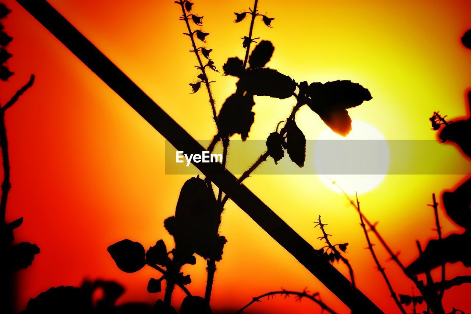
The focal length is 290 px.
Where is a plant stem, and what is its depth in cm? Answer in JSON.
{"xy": [377, 261], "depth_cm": 14.6}
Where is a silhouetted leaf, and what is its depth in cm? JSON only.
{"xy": [195, 220], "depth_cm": 13.7}
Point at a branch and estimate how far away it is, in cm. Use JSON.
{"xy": [166, 275], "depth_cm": 14.4}
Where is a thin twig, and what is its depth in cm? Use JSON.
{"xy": [439, 235], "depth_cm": 14.7}
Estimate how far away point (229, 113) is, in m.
0.151
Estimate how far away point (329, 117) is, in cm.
12.4
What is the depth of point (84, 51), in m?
0.136
